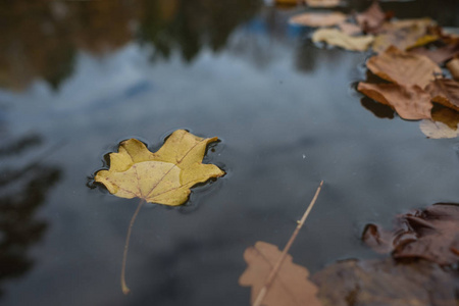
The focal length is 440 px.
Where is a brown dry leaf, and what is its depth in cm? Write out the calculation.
Location: (400, 99)
Opposite edges: (358, 85), (430, 109)
Apparent span = √((430 − 358)² + (109 − 85)²) = 76 px
Physical span ≈ 7.7 cm
Distance = focal length × physical span / apparent span = 440 × 7.7 / 76 = 44.6 cm
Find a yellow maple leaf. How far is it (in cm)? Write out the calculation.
Location: (157, 174)
Opposite edges: (120, 197), (216, 138)
Apparent span = √((216 − 120)² + (197 − 138)²) = 113 px
Physical span ≈ 9.3 cm
Distance = focal length × physical span / apparent span = 440 × 9.3 / 113 = 36.2 cm
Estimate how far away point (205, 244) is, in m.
0.316
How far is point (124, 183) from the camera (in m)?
0.352
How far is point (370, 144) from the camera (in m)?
0.400
